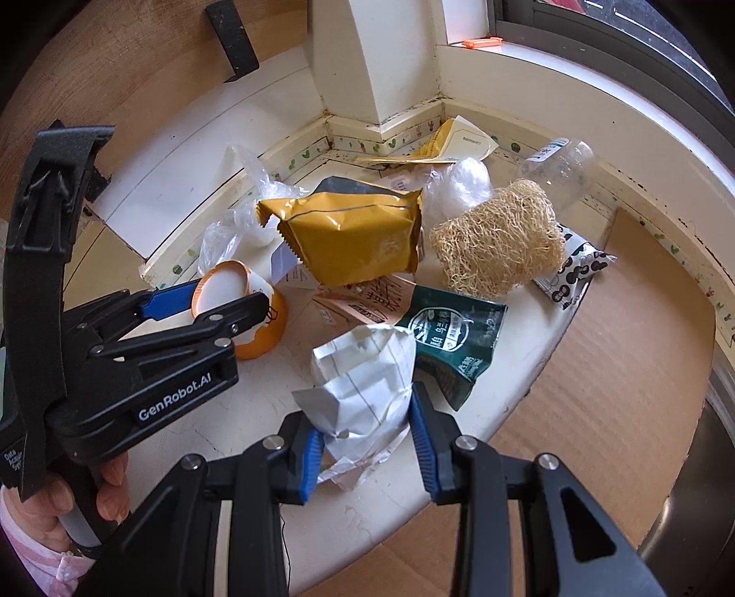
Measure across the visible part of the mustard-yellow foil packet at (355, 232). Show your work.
Actual span: about 6.6 cm
Edge pixels: (279, 232), (420, 232)
Span in the image = 420 - 279 = 141 px
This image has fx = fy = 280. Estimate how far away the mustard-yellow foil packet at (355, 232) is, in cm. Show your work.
Depth = focal length * actual span / span in the image = 280 * 6.6 / 141 = 13.1 cm
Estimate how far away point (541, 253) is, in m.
0.139
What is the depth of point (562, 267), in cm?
15.5
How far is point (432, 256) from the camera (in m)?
0.196
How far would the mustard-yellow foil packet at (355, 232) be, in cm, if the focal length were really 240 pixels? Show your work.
Depth = focal length * actual span / span in the image = 240 * 6.6 / 141 = 11.2 cm
